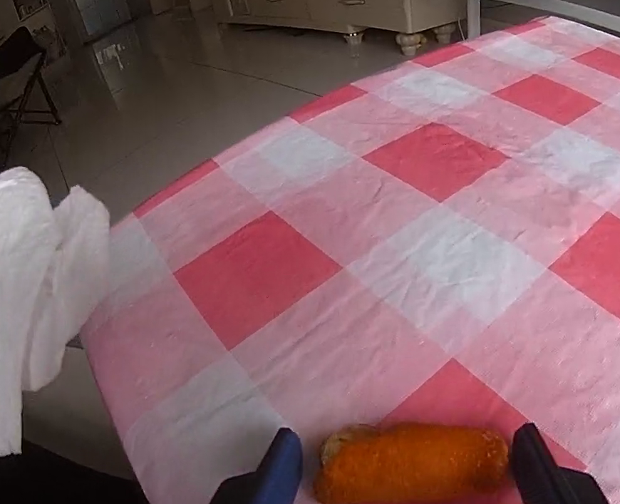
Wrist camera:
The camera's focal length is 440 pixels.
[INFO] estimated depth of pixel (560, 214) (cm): 17
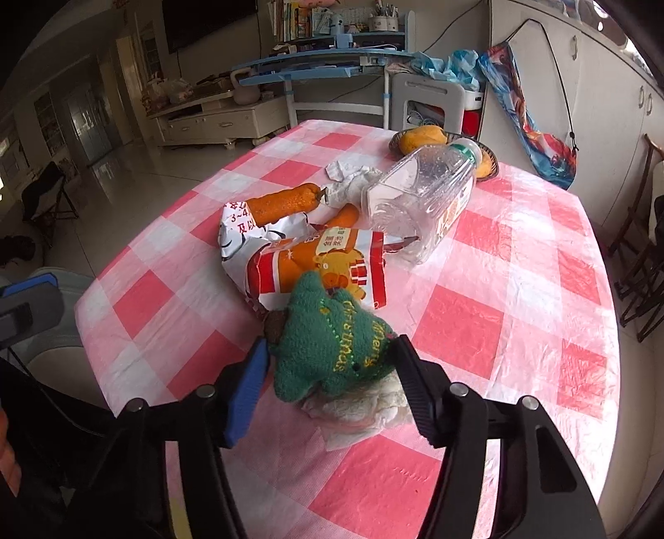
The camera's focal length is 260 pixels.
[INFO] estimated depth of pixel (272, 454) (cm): 10
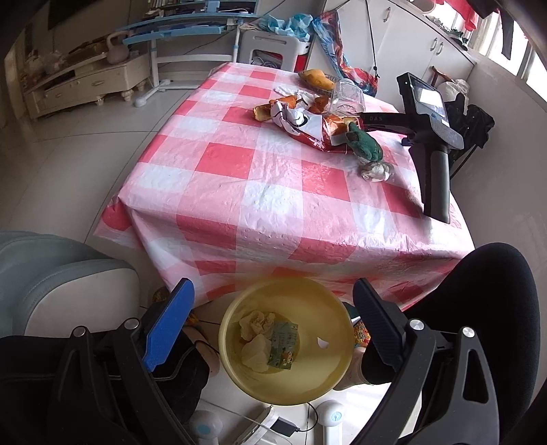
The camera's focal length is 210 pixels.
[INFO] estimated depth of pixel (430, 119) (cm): 17
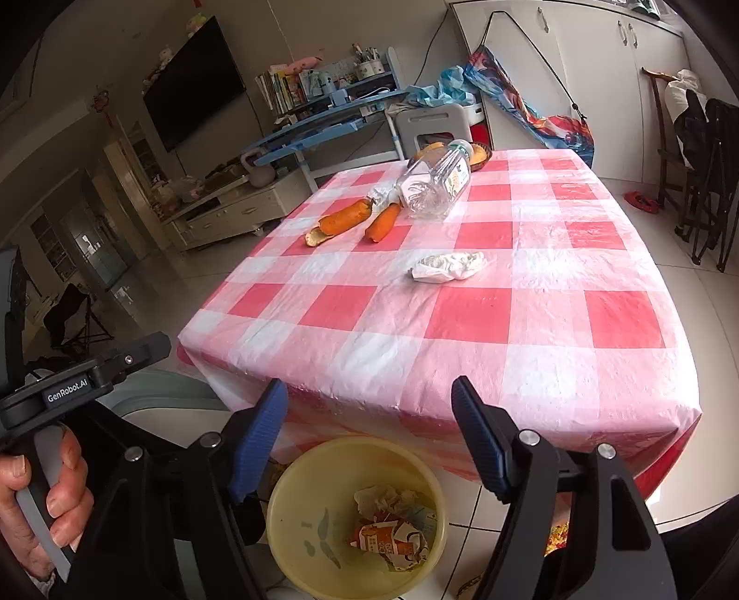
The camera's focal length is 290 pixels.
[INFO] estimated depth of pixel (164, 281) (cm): 204
